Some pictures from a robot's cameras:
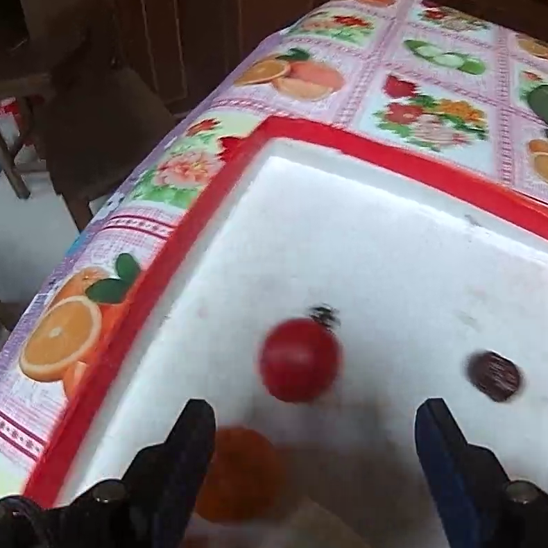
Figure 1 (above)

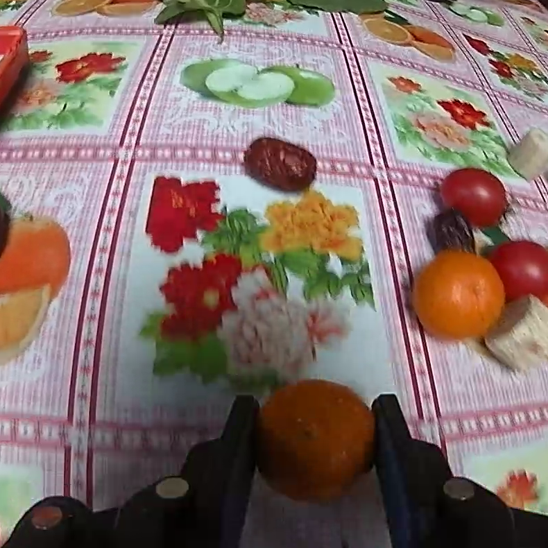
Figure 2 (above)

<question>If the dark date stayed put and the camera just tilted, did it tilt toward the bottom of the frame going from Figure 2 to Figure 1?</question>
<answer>No</answer>
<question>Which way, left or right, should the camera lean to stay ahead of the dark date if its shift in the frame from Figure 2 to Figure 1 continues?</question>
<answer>Right</answer>
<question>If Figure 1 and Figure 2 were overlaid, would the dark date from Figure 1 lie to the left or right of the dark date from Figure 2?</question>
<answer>Right</answer>
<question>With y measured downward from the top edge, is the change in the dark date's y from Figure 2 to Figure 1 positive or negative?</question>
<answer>Positive</answer>
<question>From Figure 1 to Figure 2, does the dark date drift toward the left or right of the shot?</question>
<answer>Left</answer>
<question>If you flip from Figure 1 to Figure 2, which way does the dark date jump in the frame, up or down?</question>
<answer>Up</answer>
